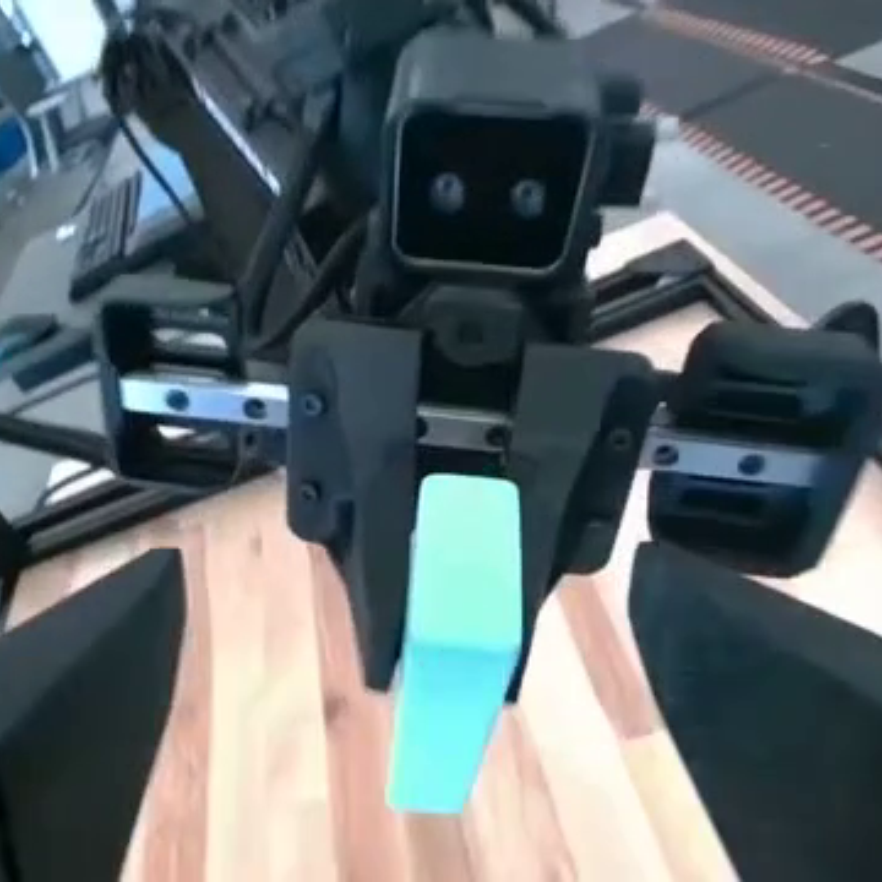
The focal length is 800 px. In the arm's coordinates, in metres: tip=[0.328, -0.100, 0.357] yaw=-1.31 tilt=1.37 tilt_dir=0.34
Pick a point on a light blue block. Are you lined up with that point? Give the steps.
Light blue block: pixel (464, 574)
Going straight down, the gripper lands at: (442, 651)
Offset right in the image ≈ 0.005 m
Offset up in the image ≈ 0.012 m
Image right, in the arm's axes = (cos(yaw), sin(yaw)) = (cos(-1.31), sin(-1.31)) = (0.258, -0.966)
Image up, in the arm's axes = (-sin(yaw), cos(yaw)) = (0.966, 0.258)
Move = offset right × image right + offset up × image up = 0.005 × (0.258, -0.966) + 0.012 × (0.966, 0.258) = (0.013, -0.002) m
Goal = tip + move = (0.328, -0.100) + (0.013, -0.002) = (0.341, -0.102) m
Length of the move = √(0.013² + (-0.002)²) = 0.013 m
Lined up (within 0.02 m)? 0.013 < 0.02, so yes
